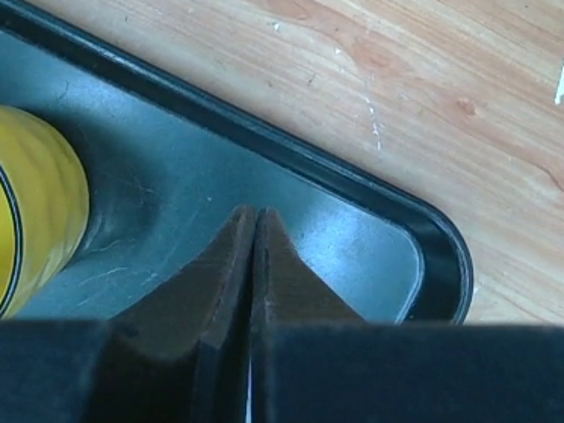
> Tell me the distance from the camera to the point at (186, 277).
10.0 cm from the camera.
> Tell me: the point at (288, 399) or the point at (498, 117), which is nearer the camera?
The point at (288, 399), by the look of it.
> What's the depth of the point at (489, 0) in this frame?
It's 25.5 cm away.
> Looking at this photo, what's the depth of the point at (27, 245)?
18.7 cm or so.
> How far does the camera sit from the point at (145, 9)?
It's about 25.1 cm away.
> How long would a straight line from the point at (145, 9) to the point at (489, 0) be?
I get 15.3 cm.
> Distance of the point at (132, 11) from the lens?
About 25.1 cm.
